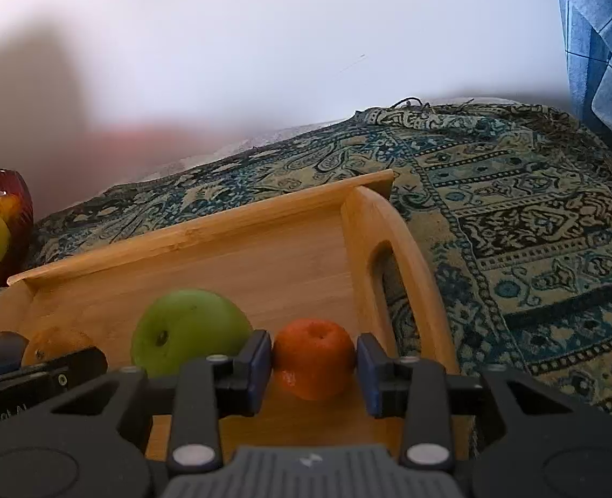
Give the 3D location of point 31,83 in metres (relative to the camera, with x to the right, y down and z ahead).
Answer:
(-0.438, -0.260, 0.489)

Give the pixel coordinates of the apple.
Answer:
[191, 328]

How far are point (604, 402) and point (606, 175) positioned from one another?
0.679ft

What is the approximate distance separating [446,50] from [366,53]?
111 mm

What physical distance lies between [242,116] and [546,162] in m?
0.401

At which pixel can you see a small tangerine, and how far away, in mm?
[313, 358], 133 mm

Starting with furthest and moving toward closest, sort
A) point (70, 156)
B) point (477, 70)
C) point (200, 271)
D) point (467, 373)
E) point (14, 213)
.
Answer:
1. point (70, 156)
2. point (477, 70)
3. point (14, 213)
4. point (200, 271)
5. point (467, 373)

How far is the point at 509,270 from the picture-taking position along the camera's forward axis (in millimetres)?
211

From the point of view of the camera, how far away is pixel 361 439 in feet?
0.505

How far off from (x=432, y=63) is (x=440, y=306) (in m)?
0.442

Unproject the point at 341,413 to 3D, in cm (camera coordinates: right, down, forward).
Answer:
(1.5, 7.2, 16.6)

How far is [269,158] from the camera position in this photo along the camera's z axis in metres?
0.440

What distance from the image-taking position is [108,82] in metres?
0.503

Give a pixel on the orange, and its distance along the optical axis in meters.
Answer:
(56, 345), 0.187 meters

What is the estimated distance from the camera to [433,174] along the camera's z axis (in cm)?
31.7

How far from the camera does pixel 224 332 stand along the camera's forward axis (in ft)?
0.518

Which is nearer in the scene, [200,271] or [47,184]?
[200,271]

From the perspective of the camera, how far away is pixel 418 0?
43.3cm

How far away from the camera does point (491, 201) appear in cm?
26.9

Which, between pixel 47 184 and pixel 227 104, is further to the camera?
pixel 47 184

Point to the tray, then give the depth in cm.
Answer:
(264, 245), 28.1 cm
